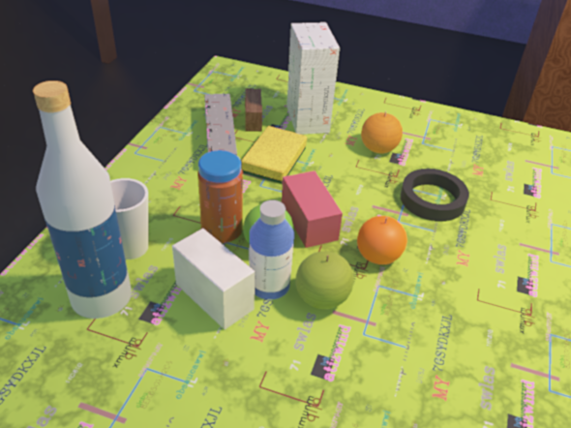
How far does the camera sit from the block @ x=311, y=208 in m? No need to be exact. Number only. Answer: 0.83
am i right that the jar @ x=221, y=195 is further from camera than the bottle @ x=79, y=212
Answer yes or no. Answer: yes
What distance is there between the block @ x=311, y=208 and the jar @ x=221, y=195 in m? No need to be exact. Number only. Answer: 0.13
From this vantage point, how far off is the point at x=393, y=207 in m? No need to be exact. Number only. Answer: 0.93
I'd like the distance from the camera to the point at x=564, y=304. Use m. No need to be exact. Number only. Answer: 0.79
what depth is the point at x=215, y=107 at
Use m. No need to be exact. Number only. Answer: 1.05
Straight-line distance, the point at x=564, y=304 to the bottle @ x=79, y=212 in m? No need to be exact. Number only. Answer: 0.63
